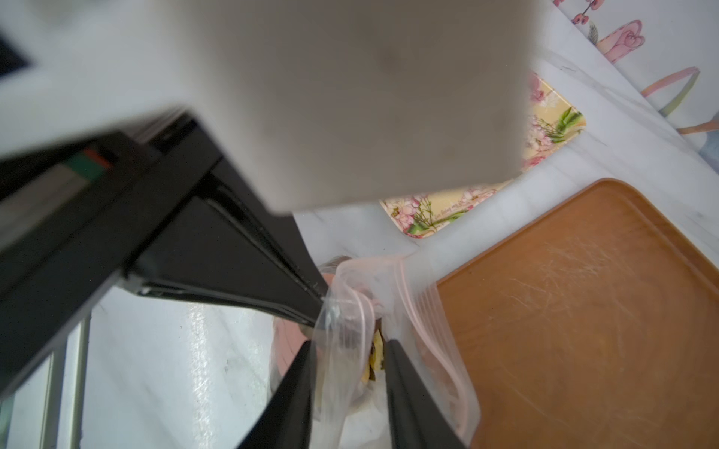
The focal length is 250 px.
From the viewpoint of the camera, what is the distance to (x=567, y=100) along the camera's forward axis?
352mm

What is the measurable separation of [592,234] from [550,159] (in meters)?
0.09

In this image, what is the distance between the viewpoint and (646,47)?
1.273 feet

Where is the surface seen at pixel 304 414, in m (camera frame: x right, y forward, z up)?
(-0.013, 0.072, -0.053)

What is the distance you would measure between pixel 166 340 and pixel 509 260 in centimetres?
30.7

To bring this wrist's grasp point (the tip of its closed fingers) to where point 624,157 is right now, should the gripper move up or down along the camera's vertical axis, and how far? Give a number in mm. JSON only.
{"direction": "up", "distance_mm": 119}

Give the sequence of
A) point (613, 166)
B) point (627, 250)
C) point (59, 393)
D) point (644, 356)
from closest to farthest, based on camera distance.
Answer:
point (59, 393) < point (644, 356) < point (627, 250) < point (613, 166)

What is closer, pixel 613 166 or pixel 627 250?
pixel 627 250

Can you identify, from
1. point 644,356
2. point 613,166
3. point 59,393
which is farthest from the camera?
point 613,166

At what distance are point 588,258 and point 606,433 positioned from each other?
0.449 feet

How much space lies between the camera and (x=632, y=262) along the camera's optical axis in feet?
0.84

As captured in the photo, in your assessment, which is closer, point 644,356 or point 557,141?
point 644,356

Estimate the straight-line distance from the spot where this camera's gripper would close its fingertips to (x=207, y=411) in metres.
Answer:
0.16

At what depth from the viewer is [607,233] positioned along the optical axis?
26.7 centimetres

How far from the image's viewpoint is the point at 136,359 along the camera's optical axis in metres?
0.19

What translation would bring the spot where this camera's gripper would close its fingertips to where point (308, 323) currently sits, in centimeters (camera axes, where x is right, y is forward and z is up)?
(-1.8, 0.9, 0.9)

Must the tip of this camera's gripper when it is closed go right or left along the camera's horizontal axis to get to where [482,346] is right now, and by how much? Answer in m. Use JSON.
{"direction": "right", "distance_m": 0.111}

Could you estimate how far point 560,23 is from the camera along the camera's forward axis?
1.411 feet

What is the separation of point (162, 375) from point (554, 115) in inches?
19.28

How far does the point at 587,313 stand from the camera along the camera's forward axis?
0.760ft

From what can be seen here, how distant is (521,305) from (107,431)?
0.33 meters

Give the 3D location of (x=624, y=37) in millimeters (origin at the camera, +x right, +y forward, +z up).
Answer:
(445, 408, 269)

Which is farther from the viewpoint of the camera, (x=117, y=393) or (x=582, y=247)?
(x=582, y=247)

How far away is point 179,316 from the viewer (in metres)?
0.20

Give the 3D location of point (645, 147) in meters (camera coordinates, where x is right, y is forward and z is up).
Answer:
(0.385, 0.328, 0.082)

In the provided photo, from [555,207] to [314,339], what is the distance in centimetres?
29.3

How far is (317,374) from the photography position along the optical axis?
0.10 meters
